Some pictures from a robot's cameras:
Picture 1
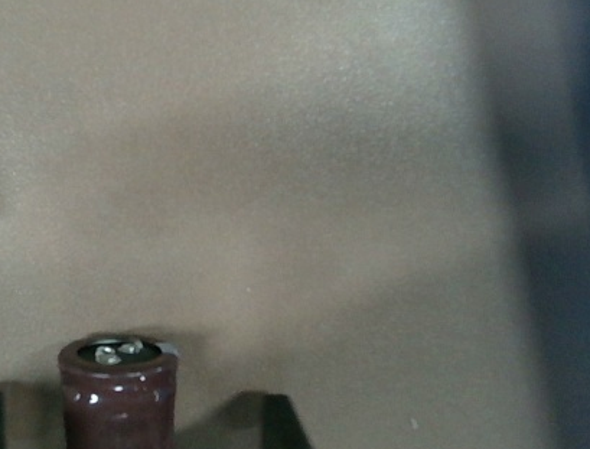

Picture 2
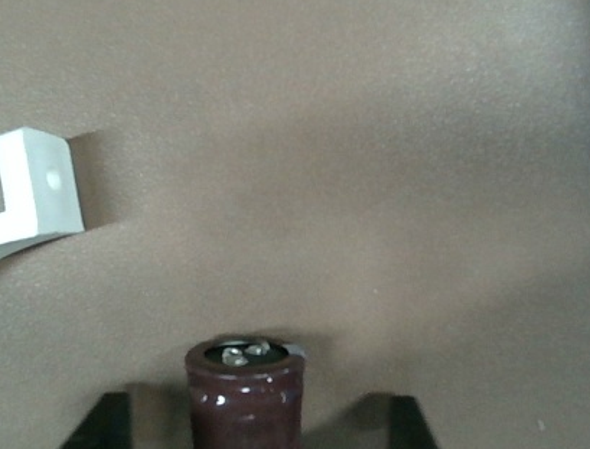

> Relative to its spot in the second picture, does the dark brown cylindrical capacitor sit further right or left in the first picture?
left
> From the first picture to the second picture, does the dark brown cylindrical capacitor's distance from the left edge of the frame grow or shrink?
grow
